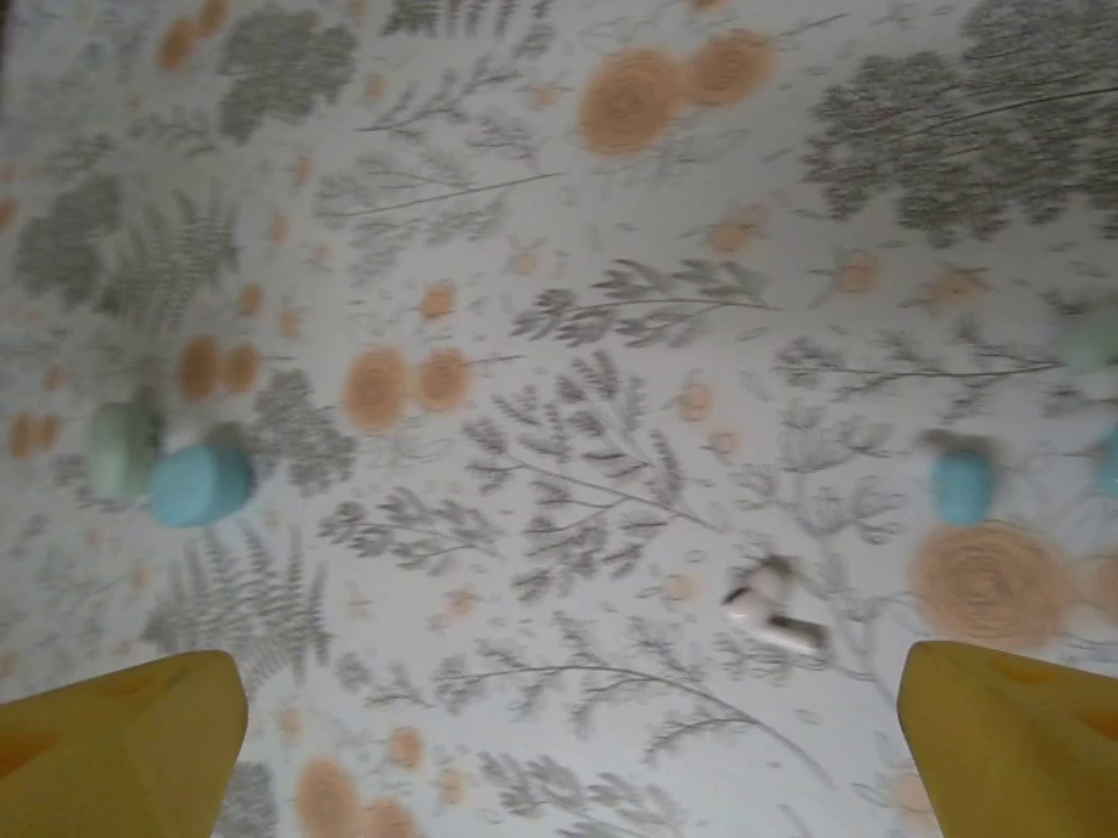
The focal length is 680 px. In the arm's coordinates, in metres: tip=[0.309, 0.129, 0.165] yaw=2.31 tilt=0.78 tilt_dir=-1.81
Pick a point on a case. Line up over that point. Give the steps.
Case: at (194, 480)
Where the gripper would land: (795, 597)
Gap right in the picture ≈ -0.292 m
Gap up in the picture ≈ 0.055 m
Picture right, in the arm's axes = (cos(yaw), sin(yaw)) = (cos(2.31), sin(2.31)) = (-0.674, 0.739)
Picture up, in the arm's axes = (-sin(yaw), cos(yaw)) = (-0.739, -0.674)
Move = gap right × picture right + gap up × picture up = -0.292 × (-0.674, 0.739) + 0.055 × (-0.739, -0.674) = (0.156, -0.253) m
Target = tip + move = (0.309, 0.129) + (0.156, -0.253) = (0.465, -0.124) m
Length of the move = √(0.156² + (-0.253)²) = 0.297 m
Lined up already (within 0.02 m)? 0.297 ≥ 0.02, so no
